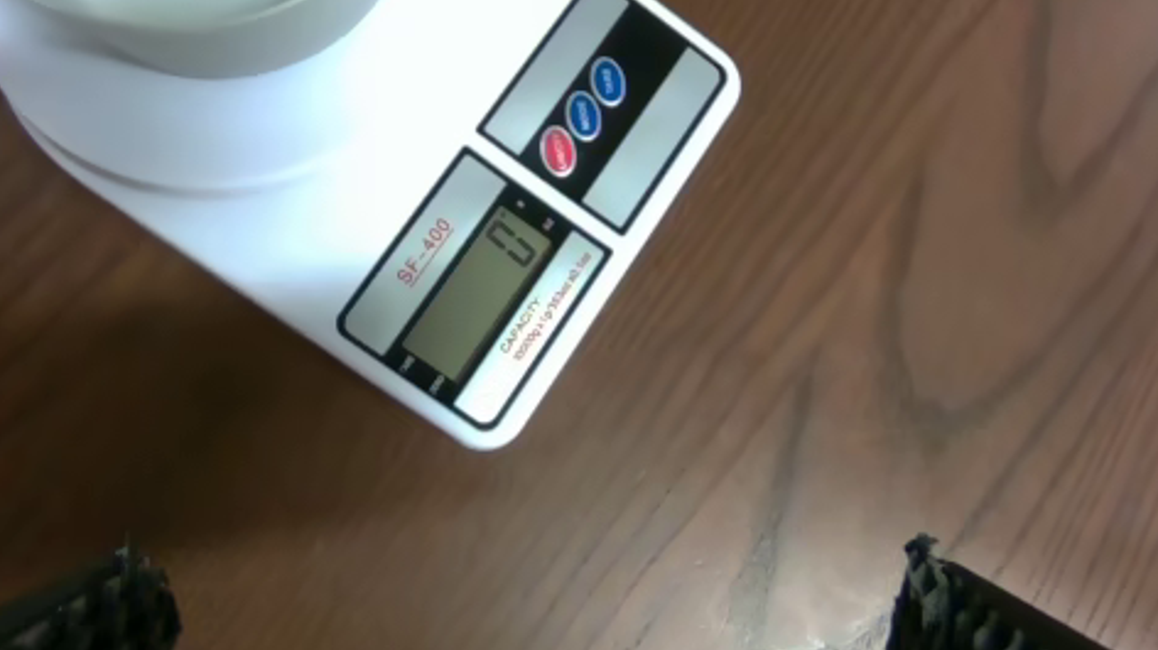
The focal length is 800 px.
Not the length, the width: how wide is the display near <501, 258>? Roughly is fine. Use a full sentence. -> The span of the display near <501, 258> from edge to edge is 2 cm.
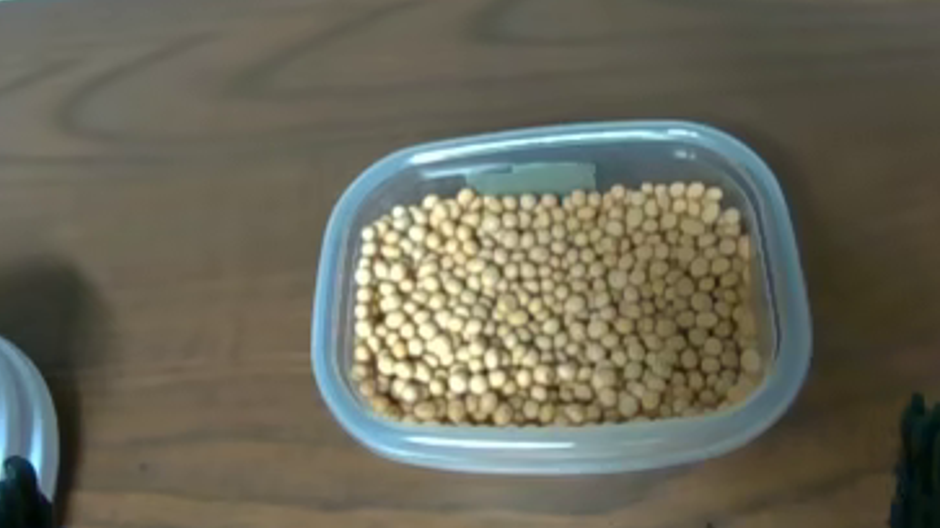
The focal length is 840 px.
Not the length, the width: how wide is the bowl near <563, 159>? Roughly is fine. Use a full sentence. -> The span of the bowl near <563, 159> from edge to edge is 16 cm.
